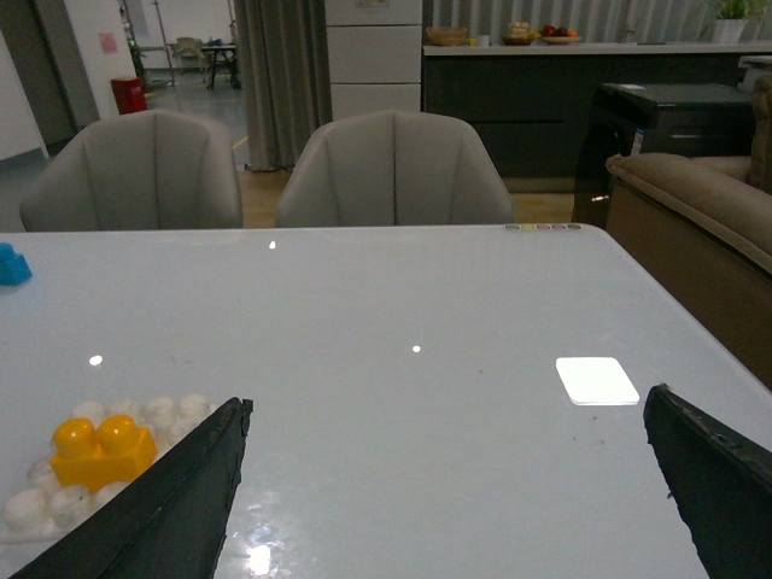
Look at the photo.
(1) You're looking through the wrist camera. How would you move to aim straight at the yellow block (cm)? Round it. Leave out the unit. Count right and down as positive.
Solution: (-22, 22)
(2) What is the depth value of the yellow block (cm)? Round it. Leave out the unit.
Solution: 36
